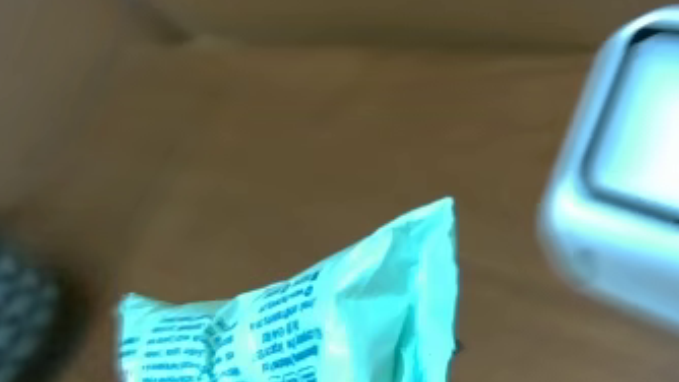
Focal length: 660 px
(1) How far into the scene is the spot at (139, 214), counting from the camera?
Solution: roughly 68.0 centimetres
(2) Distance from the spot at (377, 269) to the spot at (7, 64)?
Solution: roughly 97.5 centimetres
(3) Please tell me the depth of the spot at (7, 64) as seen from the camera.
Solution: roughly 92.7 centimetres
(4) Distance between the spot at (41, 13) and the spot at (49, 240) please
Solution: roughly 34.6 centimetres
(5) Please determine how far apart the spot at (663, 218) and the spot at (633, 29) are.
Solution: roughly 9.1 centimetres
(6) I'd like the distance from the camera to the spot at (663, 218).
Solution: roughly 26.7 centimetres
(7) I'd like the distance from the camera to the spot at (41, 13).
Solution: roughly 93.6 centimetres
